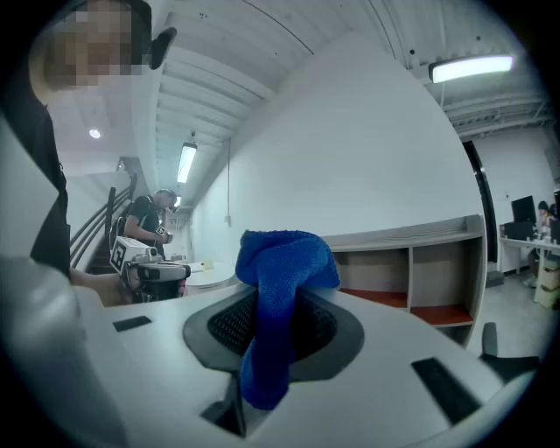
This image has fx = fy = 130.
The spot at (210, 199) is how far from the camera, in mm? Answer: Around 2269 millimeters
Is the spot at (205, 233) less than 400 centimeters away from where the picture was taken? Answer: Yes
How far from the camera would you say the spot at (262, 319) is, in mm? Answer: Around 79 millimeters
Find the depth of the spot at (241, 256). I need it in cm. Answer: Around 10.2 centimeters
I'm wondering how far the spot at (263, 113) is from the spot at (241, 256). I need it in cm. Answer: Around 157.4 centimeters
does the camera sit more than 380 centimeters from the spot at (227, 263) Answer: No
